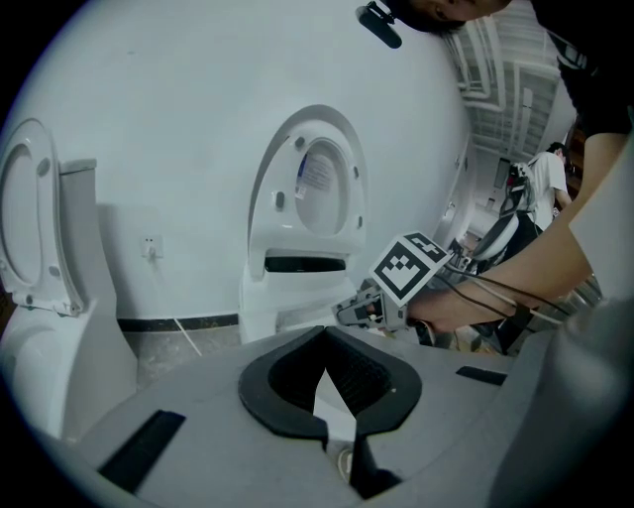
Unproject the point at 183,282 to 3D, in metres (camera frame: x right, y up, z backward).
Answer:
(-0.531, -0.116, -0.460)

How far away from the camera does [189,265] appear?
0.45m

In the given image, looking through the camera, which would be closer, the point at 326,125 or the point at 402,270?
the point at 402,270

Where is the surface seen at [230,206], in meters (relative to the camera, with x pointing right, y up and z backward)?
(-0.302, 0.155, -0.451)

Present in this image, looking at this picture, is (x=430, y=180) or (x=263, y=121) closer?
(x=263, y=121)

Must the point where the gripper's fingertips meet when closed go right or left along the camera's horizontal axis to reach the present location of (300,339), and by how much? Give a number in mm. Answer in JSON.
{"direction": "left", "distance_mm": 20}

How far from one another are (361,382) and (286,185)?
38.4cm

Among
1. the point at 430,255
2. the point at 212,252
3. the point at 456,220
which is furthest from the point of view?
the point at 456,220

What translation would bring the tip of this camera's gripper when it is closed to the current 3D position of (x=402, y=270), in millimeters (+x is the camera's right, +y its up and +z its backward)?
(89, 33, -52)

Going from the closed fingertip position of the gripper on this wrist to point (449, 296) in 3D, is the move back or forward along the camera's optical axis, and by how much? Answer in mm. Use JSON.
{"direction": "forward", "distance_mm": 25}

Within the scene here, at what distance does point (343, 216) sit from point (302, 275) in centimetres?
24.5

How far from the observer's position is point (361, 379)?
2.62 inches

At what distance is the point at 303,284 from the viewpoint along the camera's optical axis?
0.44 meters

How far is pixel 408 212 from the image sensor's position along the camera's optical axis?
1.11 meters

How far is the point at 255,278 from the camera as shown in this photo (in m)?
0.37

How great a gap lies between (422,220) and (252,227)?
160.6 cm

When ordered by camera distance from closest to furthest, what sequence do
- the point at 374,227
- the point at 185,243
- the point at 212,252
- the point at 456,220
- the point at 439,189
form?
the point at 185,243 < the point at 212,252 < the point at 374,227 < the point at 439,189 < the point at 456,220

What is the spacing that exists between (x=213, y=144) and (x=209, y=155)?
35 millimetres

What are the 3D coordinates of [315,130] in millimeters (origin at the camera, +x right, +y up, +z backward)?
(-13, 376, -385)

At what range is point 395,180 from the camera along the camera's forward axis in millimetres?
832

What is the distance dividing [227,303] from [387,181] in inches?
42.72

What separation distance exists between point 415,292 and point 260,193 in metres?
0.34

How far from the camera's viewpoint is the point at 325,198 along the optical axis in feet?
1.67

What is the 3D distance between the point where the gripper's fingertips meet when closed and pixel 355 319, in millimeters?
143

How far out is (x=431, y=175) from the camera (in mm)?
1059

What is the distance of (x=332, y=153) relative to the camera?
457 mm

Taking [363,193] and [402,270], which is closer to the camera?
[402,270]
